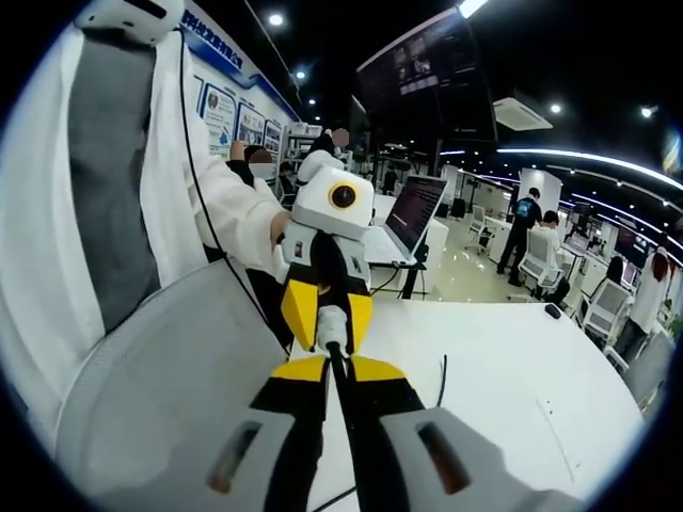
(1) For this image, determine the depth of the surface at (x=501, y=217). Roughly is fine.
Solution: about 177 in
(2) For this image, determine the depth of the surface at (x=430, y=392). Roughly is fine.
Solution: about 14 in
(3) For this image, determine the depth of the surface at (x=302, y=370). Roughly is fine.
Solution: about 4 in
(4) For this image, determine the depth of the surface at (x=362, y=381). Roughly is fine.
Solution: about 3 in
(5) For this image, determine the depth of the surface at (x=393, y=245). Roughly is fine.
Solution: about 28 in
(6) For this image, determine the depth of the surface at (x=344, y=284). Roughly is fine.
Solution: about 7 in
